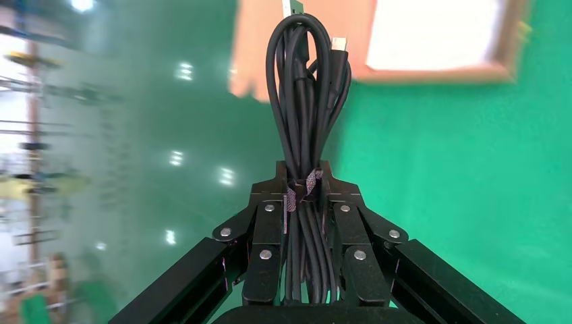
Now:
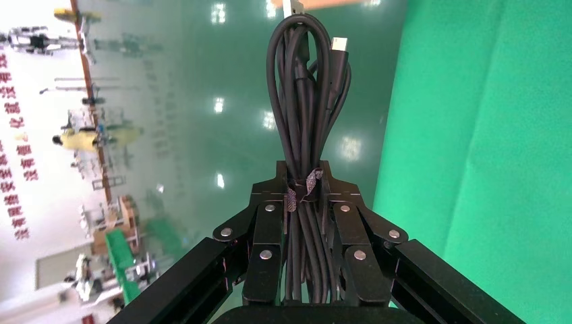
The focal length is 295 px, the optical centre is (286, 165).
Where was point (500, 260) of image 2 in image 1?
out of view
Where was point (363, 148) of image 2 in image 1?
hidden
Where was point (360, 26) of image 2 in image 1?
hidden
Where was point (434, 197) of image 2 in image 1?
hidden
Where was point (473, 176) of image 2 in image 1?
hidden
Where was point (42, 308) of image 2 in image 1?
out of view
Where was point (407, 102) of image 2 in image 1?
hidden
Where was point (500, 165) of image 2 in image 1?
hidden
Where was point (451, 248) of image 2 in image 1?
out of view
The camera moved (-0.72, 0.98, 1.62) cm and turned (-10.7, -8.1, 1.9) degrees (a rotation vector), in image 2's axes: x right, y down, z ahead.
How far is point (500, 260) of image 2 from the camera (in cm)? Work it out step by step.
Same point in image 1: out of view, so can't triangulate
Depth ≈ 35.2 cm
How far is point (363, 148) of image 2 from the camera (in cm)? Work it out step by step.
Same point in image 1: hidden, so can't triangulate
Depth ≈ 46.5 cm
